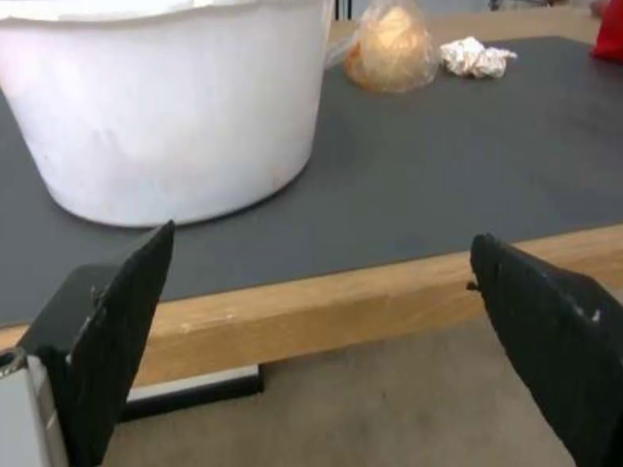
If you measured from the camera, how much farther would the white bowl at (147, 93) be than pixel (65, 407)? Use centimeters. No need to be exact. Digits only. 10
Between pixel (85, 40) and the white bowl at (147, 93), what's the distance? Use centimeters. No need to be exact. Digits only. 3
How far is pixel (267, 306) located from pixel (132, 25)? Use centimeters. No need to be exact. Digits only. 11
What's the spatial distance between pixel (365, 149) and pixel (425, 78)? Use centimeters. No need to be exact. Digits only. 16
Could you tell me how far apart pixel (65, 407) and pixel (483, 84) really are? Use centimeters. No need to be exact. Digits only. 45
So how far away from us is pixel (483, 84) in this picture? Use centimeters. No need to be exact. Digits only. 43
